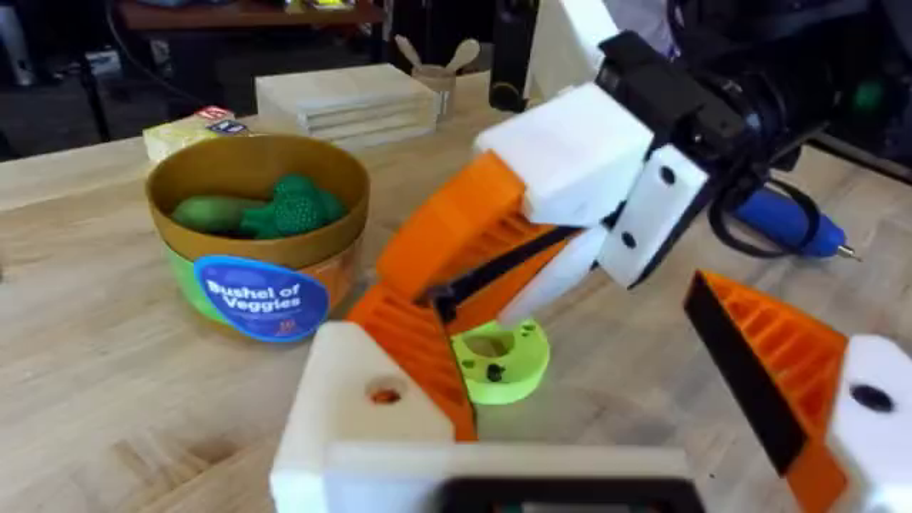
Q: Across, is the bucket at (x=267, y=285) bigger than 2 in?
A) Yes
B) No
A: A
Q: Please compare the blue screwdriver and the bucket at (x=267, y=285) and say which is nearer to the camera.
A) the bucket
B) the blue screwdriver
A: A
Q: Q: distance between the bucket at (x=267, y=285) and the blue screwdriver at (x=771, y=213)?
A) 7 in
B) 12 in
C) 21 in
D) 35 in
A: C
